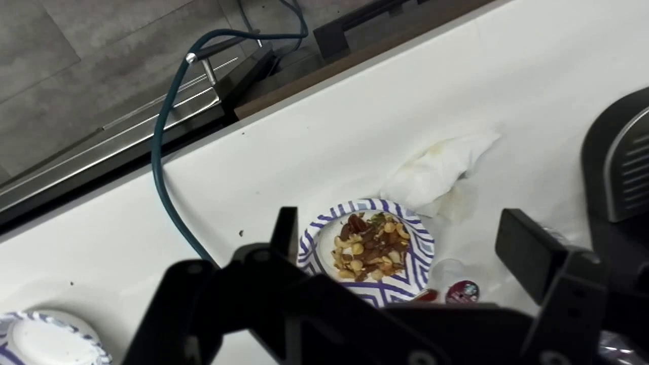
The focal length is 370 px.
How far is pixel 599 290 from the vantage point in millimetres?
94

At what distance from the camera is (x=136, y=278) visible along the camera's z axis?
43.5 centimetres

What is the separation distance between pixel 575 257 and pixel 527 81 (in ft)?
0.966

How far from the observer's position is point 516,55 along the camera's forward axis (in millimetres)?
350

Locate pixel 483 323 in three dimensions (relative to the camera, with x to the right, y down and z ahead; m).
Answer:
(0.038, 0.034, 0.090)

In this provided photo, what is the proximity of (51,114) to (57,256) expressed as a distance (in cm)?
111.5

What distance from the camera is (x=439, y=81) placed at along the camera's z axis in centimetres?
35.6

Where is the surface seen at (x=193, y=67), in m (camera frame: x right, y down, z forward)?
(-0.176, -0.155, 0.494)

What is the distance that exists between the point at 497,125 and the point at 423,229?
0.130 metres

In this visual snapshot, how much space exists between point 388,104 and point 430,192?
9.9cm

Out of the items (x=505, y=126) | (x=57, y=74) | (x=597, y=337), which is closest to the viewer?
(x=597, y=337)

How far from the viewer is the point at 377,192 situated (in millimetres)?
402

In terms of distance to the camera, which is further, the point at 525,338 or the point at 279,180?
the point at 279,180

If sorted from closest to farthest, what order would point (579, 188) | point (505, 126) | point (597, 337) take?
point (597, 337), point (505, 126), point (579, 188)

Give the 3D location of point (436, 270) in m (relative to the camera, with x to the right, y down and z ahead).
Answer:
(0.128, 0.102, 0.437)

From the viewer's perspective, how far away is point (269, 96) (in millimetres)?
401

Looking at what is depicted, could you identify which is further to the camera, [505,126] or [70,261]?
[70,261]

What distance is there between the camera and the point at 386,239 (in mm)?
414

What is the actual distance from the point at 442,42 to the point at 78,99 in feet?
4.345

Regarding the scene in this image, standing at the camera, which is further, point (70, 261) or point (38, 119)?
point (38, 119)

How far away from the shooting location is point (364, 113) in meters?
0.365

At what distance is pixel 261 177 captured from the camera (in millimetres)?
388

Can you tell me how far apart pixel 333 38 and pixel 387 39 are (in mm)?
93
